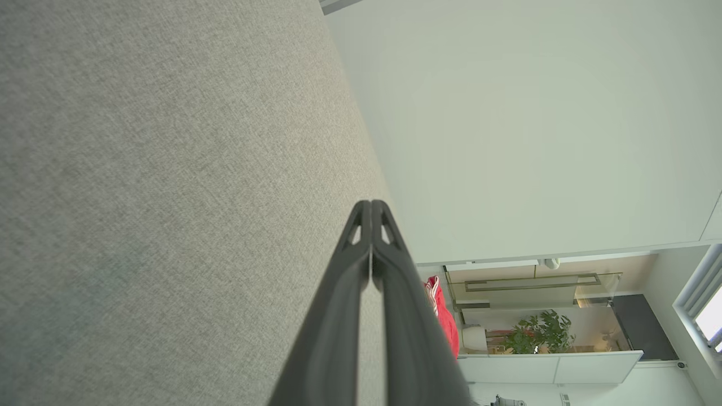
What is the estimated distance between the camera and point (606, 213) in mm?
749

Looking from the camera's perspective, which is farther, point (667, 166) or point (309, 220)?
point (667, 166)

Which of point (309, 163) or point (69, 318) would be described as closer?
point (69, 318)

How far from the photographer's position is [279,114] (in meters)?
0.214

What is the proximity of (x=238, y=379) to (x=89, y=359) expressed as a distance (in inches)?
3.22

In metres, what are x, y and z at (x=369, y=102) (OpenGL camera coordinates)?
(0.019, 0.246, -0.758)

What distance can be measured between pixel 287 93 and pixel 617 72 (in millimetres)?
717

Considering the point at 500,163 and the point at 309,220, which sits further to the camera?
the point at 500,163

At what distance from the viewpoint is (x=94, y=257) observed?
10.8 cm

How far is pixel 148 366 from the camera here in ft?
0.408

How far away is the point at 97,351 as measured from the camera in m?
0.109

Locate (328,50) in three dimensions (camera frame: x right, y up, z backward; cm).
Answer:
(-4.3, 17.2, -33.4)

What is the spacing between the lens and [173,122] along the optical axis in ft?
0.456

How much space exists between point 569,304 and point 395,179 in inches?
140.61

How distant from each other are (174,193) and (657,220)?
1089 mm

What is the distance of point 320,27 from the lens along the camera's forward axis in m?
0.327

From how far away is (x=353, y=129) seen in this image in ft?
1.186
